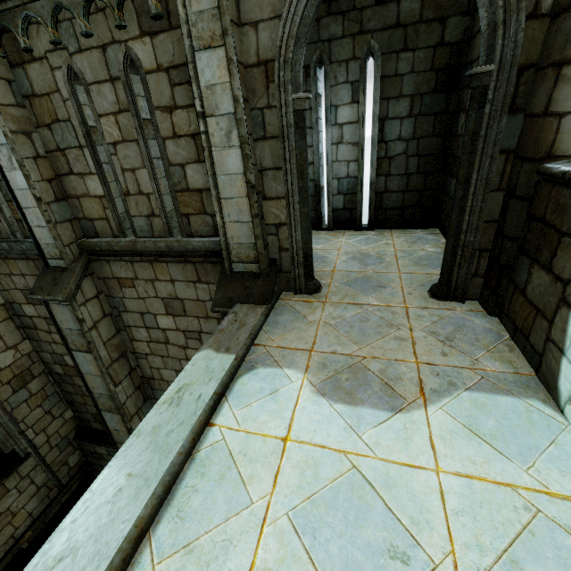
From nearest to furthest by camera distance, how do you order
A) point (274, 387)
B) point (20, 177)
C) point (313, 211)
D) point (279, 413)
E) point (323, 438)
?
1. point (323, 438)
2. point (279, 413)
3. point (274, 387)
4. point (20, 177)
5. point (313, 211)

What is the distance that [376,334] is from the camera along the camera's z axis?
130 inches

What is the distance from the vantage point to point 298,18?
2848 mm

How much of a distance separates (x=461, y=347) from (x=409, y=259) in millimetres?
2440

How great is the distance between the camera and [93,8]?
353cm

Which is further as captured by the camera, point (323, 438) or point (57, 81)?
point (57, 81)

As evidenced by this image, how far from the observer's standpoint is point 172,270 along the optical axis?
16.5ft

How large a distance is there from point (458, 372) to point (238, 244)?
3007mm

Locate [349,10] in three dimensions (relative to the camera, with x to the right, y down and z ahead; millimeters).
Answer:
(1162, -5012, 5199)

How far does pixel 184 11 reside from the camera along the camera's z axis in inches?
116

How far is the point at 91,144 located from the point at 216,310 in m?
3.23

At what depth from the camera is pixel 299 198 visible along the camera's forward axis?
12.1 ft

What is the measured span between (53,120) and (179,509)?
5.49 m

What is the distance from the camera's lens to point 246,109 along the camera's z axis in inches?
130

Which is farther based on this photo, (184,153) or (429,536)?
(184,153)

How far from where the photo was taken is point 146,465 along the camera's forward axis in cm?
205

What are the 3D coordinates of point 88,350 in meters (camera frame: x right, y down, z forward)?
(-3.87, 1.27, 5.62)

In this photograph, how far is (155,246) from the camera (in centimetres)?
473

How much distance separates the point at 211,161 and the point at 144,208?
1.78 meters

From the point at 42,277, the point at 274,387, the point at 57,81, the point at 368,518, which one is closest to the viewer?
the point at 368,518

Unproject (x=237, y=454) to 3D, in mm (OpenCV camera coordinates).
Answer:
(-361, 1278, 2158)

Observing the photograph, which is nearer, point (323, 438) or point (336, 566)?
point (336, 566)

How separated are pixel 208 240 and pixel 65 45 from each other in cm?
312
